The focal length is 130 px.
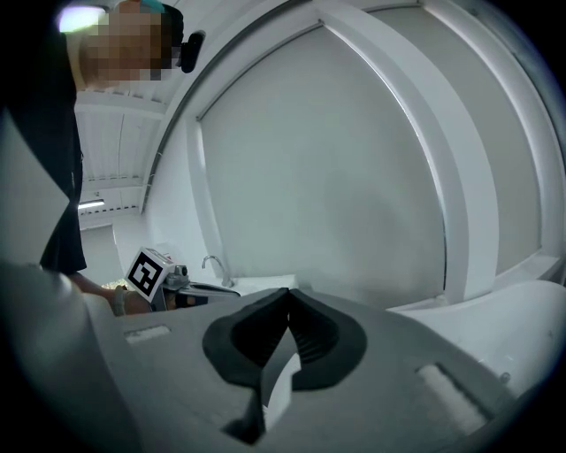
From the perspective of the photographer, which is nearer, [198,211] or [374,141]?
[374,141]

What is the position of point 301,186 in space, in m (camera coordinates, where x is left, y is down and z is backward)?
(-0.090, -0.201, -0.747)

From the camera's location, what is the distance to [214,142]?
105.8 centimetres

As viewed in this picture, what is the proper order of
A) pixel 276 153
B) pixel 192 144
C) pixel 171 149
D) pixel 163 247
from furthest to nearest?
pixel 163 247 > pixel 171 149 > pixel 192 144 > pixel 276 153

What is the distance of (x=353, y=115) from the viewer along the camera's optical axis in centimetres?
55.6

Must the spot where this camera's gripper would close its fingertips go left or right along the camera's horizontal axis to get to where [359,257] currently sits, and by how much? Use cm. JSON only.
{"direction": "right", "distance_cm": 40.3}

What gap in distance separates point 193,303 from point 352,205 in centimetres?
71.0

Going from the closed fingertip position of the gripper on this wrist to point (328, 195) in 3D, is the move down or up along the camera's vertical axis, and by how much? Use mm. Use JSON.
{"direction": "up", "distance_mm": 188}

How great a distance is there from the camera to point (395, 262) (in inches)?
22.17

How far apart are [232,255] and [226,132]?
3.521 feet

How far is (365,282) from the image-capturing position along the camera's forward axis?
642 mm

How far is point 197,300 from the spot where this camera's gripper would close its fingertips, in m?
0.172

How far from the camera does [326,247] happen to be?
0.723 metres

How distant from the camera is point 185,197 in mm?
1129

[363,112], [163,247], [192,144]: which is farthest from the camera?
[163,247]

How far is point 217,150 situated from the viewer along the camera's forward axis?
40.98 inches

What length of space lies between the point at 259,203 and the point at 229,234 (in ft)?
1.395

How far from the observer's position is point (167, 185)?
1.379m

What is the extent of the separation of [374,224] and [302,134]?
63.6 cm

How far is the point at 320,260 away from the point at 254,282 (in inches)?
17.46

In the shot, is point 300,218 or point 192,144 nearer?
point 300,218

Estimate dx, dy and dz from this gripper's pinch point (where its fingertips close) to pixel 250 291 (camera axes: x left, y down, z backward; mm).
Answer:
(204, 377, -641)

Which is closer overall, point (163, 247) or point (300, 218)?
point (300, 218)

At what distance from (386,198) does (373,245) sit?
244mm

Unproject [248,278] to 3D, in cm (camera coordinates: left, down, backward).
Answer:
(25.3, 39.6, -86.9)

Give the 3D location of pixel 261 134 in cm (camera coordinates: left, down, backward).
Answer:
(16.6, -59.7, -82.3)

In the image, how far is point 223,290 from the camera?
0.219m
